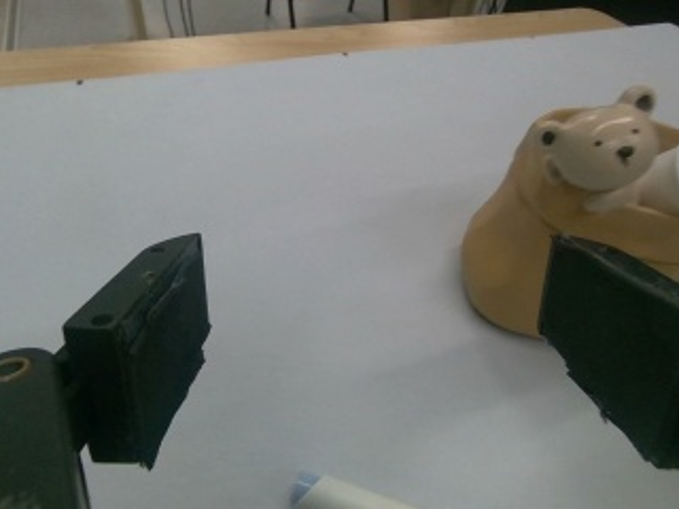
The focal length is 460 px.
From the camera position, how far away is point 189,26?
1.355m

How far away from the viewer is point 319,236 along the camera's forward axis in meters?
0.234

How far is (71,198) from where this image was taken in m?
0.233

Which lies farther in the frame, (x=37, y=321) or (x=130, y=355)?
(x=37, y=321)

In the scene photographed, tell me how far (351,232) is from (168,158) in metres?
0.117

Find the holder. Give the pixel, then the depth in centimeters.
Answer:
(512, 264), 18.4 centimeters

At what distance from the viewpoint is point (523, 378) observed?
0.629ft

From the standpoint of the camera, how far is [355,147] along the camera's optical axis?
29.2 cm

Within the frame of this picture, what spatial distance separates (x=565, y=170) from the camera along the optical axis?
147 mm

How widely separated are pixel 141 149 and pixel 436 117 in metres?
0.198

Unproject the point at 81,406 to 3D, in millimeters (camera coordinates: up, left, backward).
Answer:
(-22, 37, -65)

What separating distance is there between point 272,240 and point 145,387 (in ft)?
0.530

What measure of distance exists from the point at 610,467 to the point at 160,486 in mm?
160

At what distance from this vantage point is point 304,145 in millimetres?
287

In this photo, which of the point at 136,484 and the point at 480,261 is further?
the point at 480,261

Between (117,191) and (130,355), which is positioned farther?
(117,191)

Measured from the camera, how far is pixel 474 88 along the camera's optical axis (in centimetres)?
36.4

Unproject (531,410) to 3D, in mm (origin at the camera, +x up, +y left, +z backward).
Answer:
(-61, -75, -182)
